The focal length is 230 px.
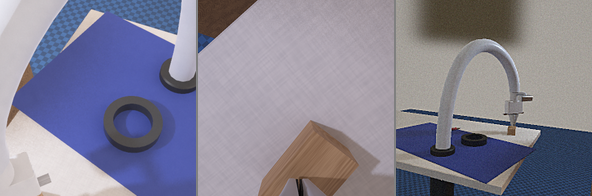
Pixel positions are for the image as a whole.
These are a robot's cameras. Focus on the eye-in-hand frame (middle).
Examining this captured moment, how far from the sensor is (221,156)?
189 mm

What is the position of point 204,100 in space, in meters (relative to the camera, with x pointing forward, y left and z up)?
(0.182, 0.075, -0.002)

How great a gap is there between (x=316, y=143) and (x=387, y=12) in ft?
0.366

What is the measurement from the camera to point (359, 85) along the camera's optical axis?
181 millimetres

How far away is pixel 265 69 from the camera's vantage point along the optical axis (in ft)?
0.587

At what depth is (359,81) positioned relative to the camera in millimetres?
181

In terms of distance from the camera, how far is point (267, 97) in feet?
0.597

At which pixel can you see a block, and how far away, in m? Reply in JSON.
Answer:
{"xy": [311, 163], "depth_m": 0.157}

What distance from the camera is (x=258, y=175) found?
0.191 metres

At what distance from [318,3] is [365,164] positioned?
134mm

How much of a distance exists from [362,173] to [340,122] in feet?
0.155

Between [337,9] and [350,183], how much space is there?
0.467ft

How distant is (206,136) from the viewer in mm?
186

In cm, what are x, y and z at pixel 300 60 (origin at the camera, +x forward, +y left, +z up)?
(17.8, -0.4, 2.9)

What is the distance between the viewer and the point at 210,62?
0.178 metres
